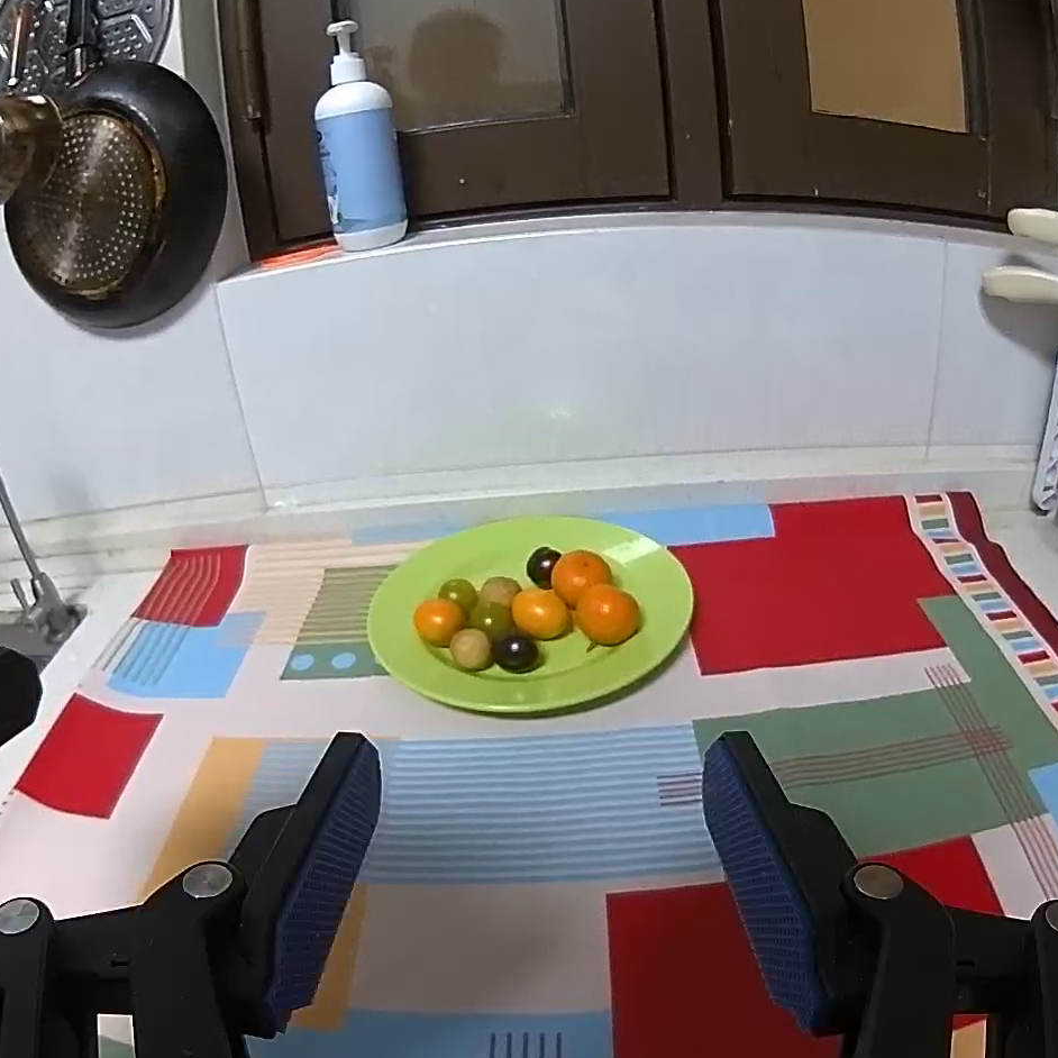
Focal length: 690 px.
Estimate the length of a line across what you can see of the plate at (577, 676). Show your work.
True span ≈ 21.7 cm
Edges: (368, 615), (691, 615)
Span in the image = 691 - 368 = 323 px
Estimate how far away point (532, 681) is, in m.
0.409
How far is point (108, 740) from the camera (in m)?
0.389
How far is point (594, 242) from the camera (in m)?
0.465
